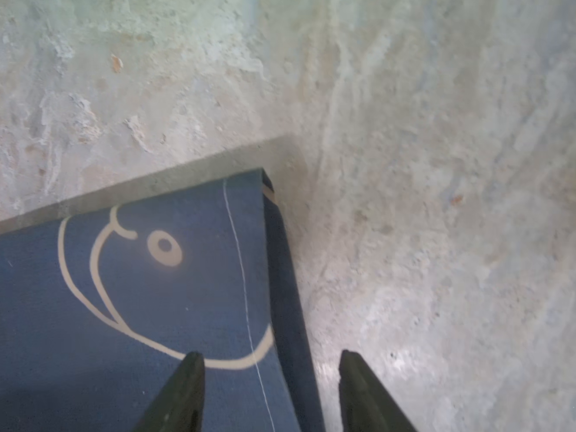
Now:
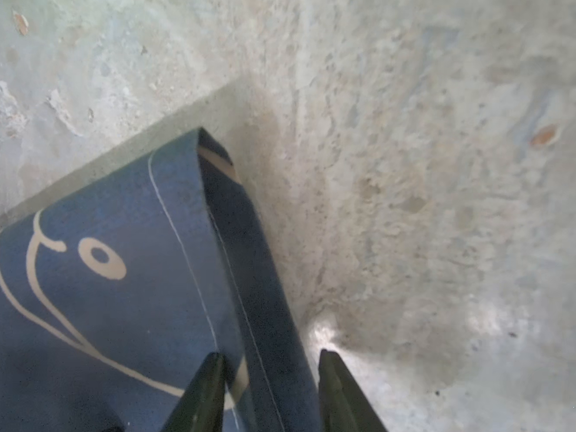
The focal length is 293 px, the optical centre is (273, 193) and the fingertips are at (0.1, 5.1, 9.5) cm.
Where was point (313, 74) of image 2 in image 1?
[333, 143]
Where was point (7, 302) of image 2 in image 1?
[60, 277]
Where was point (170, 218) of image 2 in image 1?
[233, 223]
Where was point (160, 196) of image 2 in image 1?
[229, 208]
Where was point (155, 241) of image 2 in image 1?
[217, 238]
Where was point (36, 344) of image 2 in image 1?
[69, 317]
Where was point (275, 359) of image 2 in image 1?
[289, 325]
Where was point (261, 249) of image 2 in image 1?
[285, 250]
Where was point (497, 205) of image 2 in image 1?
[432, 235]
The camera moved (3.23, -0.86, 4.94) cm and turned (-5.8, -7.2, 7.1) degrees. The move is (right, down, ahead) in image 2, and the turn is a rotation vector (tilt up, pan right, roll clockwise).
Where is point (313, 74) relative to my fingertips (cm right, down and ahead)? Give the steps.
Match in image 1: (333, 143)
Lens distortion: small
With the camera's turn undone = (333, 143) rotated by (5.8, 7.2, -7.1) degrees = (365, 100)
Parallax in x = 365 − 313 = 52 px
Pixels from centre = 365 − 273 = 92 px
Depth = (focal length × move right − pixels from centre × move ahead) ÷ parallax = (293 × 3.23 − 92 × 4.94) ÷ 52 = (946.39 − 454.48) ÷ 52 = 491.91 ÷ 52 = 9.5 cm
Right of the camera ≈ 1.3 cm
Down from the camera ≈ -3.6 cm
From the fingertips = (right, down, depth) − fingertips = (1.3, -3.6, 9.5) − (0.1, 5.1, 9.5) = (1.2, -8.7, 0.0) cm
Between the fingers? no
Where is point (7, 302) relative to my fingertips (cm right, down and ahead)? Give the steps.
Match in image 1: (60, 277)
Lens distortion: small
With the camera's turn undone = (60, 277) rotated by (5.8, 7.2, -7.1) degrees = (125, 262)
Parallax in x = 125 − 7 = 118 px
Pixels from centre = 125 − 273 = -148 px
Depth = (focal length × move right − pixels from centre × move ahead) ÷ parallax = (293 × 3.23 − (-148) × 4.94) ÷ 118 = (946.39 − (-731.12)) ÷ 118 = 1677.51 ÷ 118 = 14.2 cm
Right of the camera ≈ -12.9 cm
Down from the camera ≈ 4.9 cm
From the fingertips = (right, down, depth) − fingertips = (-12.9, 4.9, 14.2) − (0.1, 5.1, 9.5) = (-13.0, -0.2, 4.7) cm
Between the fingers? no
